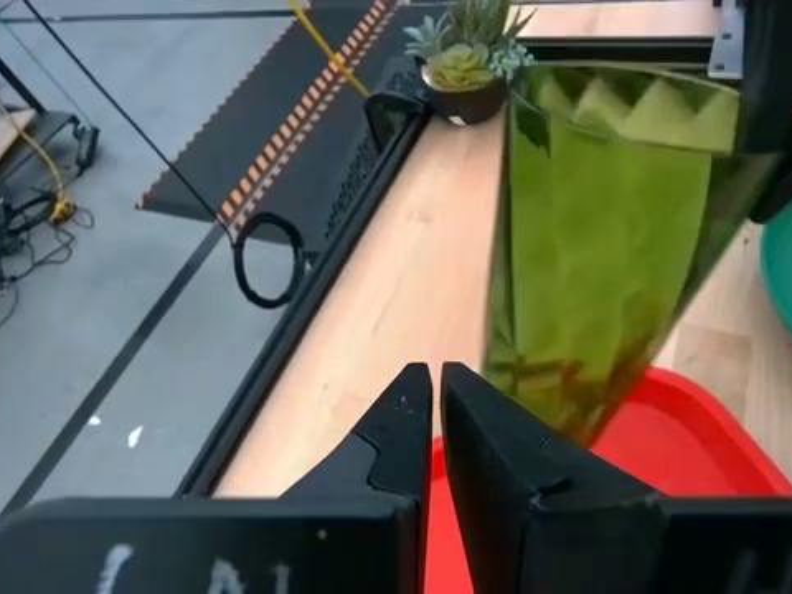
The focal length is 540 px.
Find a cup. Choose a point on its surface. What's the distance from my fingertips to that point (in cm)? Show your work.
Where the fingertips would meet: pixel (435, 395), depth ~ 11.0 cm
Cup: pixel (604, 248), depth ~ 16.7 cm
Ahead = object depth - fingertip depth = 16.7 - 11.0 = 5.7 cm
Right of the fingertips ~ 5.8 cm
Down from the fingertips ~ -3.6 cm
Straight-line distance = sqrt(ahead**2 + right**2 + down**2) = sqrt(5.7**2 + 5.8**2 + (-3.6)**2) = 8.9 cm
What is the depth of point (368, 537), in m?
0.04
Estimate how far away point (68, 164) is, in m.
2.42
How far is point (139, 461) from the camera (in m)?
1.46
